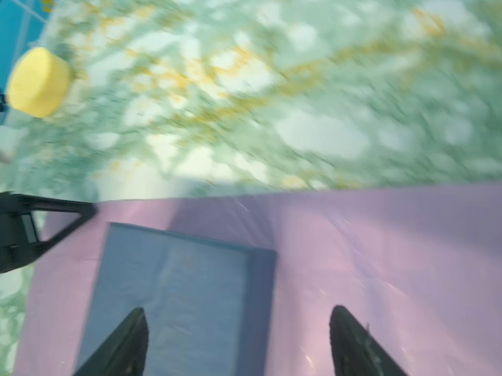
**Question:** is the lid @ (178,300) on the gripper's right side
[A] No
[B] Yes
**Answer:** [A] No

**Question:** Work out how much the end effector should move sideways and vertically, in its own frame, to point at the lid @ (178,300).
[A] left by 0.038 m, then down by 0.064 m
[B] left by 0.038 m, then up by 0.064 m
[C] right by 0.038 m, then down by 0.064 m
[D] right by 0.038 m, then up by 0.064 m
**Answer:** [A] left by 0.038 m, then down by 0.064 m

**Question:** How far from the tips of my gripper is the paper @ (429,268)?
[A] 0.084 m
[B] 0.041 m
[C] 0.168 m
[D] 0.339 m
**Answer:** [C] 0.168 m

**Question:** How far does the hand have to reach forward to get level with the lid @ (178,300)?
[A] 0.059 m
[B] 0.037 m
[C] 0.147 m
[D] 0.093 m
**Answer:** [A] 0.059 m

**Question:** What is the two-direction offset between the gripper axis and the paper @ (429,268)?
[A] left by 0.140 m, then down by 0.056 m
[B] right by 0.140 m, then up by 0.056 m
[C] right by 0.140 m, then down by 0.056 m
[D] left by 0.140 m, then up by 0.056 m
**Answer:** [C] right by 0.140 m, then down by 0.056 m

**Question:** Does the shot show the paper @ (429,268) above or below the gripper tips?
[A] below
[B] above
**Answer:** [B] above

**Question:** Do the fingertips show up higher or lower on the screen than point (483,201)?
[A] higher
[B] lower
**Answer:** [B] lower

